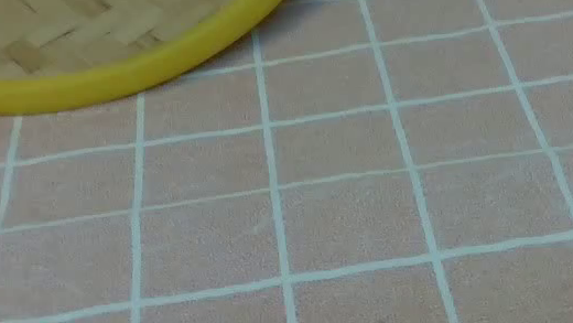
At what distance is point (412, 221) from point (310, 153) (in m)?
0.050

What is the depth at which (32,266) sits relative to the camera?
33.1 cm

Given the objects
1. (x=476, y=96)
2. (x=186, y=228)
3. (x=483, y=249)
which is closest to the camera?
(x=483, y=249)

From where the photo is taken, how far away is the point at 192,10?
0.414m

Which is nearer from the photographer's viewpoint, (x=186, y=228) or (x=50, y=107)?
(x=186, y=228)

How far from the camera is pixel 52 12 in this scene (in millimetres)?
431

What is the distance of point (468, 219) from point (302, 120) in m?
0.080

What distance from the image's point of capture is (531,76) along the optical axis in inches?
14.72

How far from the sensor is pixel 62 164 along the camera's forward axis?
14.49 inches

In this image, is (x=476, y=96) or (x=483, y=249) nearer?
(x=483, y=249)

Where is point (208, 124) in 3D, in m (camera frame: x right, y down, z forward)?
(-0.029, -0.014, 0.376)

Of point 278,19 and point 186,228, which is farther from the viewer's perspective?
point 278,19

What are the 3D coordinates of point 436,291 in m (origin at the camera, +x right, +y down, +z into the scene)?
(0.046, 0.040, 0.302)

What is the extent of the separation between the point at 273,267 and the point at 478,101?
0.106m

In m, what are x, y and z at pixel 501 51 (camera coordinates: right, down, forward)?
(0.085, -0.043, 0.388)

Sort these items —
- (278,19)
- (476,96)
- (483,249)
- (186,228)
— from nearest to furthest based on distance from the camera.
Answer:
(483,249) < (186,228) < (476,96) < (278,19)

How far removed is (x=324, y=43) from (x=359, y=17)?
0.022m

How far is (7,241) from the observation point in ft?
1.116

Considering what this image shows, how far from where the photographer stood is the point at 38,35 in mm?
421

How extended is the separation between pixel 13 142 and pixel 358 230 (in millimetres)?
142

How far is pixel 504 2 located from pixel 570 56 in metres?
0.045

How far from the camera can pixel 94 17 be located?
1.395 feet

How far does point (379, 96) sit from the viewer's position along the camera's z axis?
1.233ft
